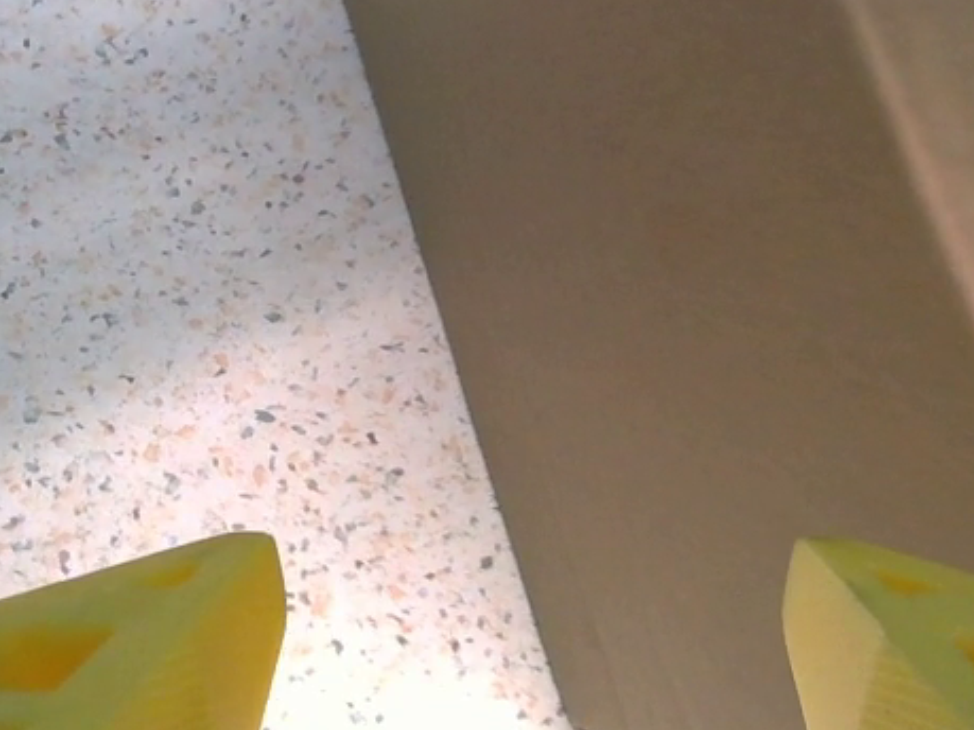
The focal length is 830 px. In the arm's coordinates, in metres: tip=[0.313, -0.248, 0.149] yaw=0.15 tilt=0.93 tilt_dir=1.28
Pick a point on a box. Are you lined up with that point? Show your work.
Box: at (792, 253)
Going straight down, the gripper lands at: (263, 568)
Offset right in the picture ≈ 0.047 m
Offset up in the picture ≈ 0.049 m
Picture right, in the arm's axes = (cos(yaw), sin(yaw)) = (cos(0.15), sin(0.15)) = (0.989, 0.149)
Picture up, in the arm's axes = (-sin(yaw), cos(yaw)) = (-0.149, 0.989)
Move = offset right × picture right + offset up × picture up = 0.047 × (0.989, 0.149) + 0.049 × (-0.149, 0.989) = (0.039, 0.055) m
Target = tip + move = (0.313, -0.248) + (0.039, 0.055) = (0.352, -0.193) m
Distance to move = √(0.039² + 0.055²) = 0.067 m
Lined up (within 0.02 m)? 0.067 ≥ 0.02, so no
